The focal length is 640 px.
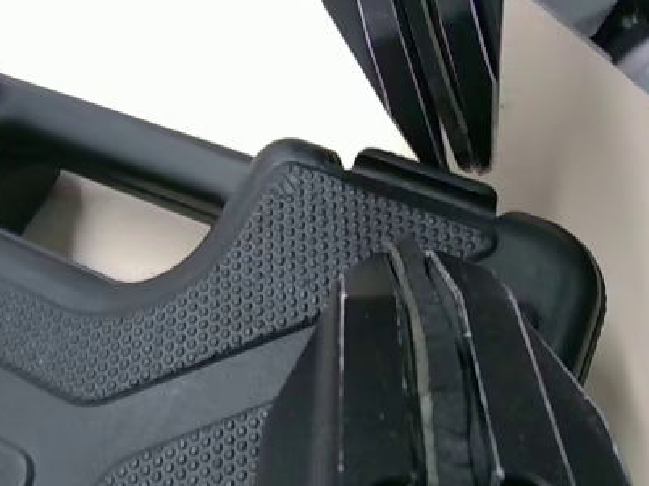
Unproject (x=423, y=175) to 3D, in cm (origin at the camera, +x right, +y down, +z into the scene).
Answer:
(1.9, -1.3, 11.8)

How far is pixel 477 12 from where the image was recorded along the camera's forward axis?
11.6 cm

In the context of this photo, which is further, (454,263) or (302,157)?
(302,157)

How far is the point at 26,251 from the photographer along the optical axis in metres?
0.132

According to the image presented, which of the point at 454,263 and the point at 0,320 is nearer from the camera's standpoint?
the point at 454,263

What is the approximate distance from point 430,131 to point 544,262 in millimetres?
35

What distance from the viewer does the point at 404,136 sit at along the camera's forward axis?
12.5 centimetres

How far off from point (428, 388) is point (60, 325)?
81 mm

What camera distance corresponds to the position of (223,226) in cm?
11.9

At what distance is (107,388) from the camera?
0.109 metres

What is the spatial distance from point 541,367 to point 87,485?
7.6cm

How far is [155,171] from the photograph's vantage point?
15.2 cm

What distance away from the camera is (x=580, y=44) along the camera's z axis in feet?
0.618

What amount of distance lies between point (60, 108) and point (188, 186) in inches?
1.72

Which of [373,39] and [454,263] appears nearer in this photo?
[454,263]

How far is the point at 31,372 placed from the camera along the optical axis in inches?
4.53

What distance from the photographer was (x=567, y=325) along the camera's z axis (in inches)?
3.99

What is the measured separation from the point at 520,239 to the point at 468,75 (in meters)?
0.034

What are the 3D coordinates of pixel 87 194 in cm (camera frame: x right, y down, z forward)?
(-7.2, -1.5, 20.1)

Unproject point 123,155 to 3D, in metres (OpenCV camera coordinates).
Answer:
(-0.047, -0.021, 0.155)
